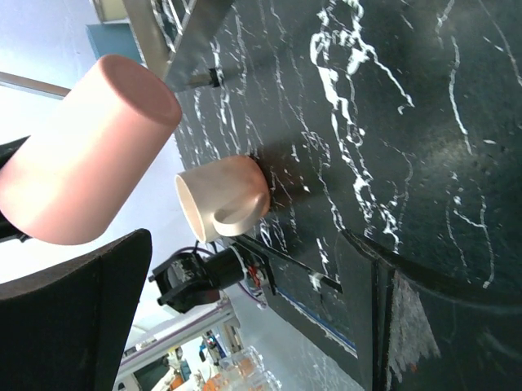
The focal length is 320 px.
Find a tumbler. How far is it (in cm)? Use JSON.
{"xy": [90, 155], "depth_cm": 20.0}
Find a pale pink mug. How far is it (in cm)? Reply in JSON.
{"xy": [224, 204], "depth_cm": 34.3}
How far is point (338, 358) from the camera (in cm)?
37.1
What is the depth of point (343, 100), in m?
0.217
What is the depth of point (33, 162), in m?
0.208
